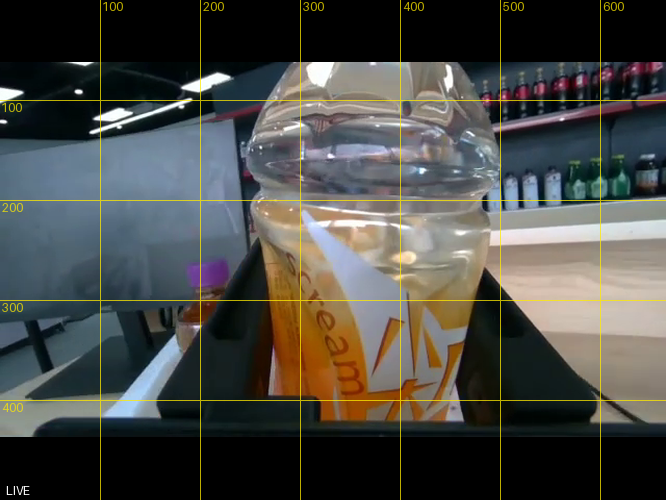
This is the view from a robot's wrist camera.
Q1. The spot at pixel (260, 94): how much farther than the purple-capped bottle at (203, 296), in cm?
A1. 177.8 cm farther.

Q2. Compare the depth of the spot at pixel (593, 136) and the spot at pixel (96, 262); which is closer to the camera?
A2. The nearer one is the spot at pixel (96, 262).

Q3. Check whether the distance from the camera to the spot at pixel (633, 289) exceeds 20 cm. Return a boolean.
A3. True

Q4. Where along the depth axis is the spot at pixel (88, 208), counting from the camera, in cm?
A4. I'd say 55.0 cm.

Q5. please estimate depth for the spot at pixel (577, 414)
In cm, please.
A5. Approximately 6.3 cm.

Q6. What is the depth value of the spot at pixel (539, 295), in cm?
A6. I'd say 49.2 cm.

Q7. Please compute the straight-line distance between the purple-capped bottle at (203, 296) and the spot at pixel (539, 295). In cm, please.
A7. Just about 46.3 cm.

